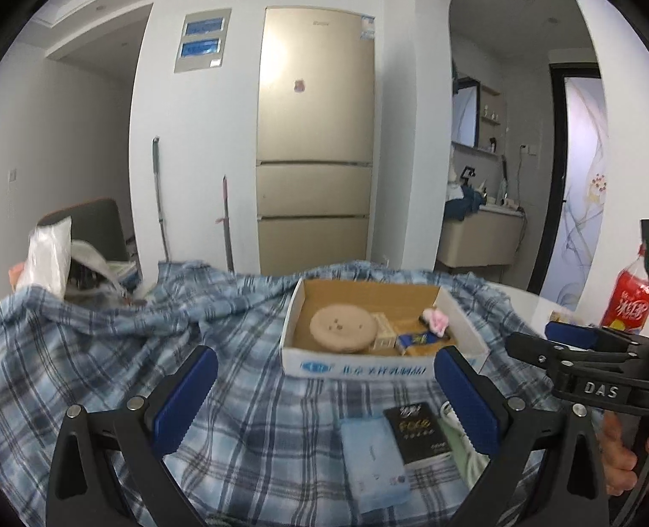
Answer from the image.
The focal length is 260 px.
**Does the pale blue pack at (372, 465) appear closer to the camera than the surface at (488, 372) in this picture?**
Yes.

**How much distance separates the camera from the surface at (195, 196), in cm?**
The depth is 147.0 cm.

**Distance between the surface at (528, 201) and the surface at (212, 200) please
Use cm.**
About 233.7 cm apart.

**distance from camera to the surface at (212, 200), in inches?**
That's 59.2 in.

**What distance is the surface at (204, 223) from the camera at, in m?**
1.545 m, roughly.

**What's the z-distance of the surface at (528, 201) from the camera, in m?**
About 1.573 m from the camera.

